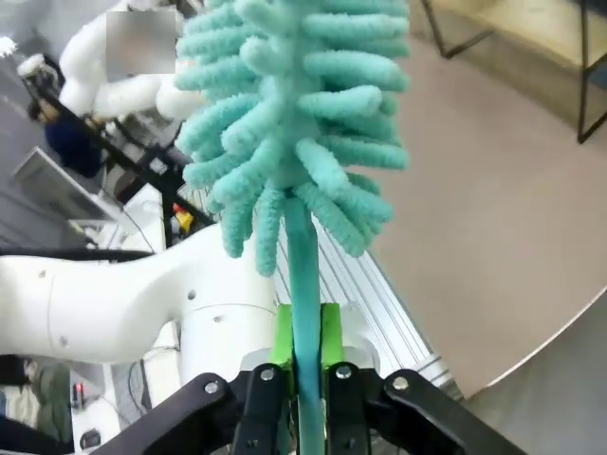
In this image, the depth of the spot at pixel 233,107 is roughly 10cm.
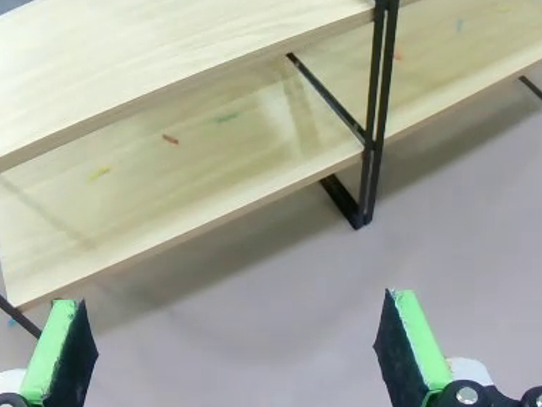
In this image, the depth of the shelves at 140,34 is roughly 39cm.
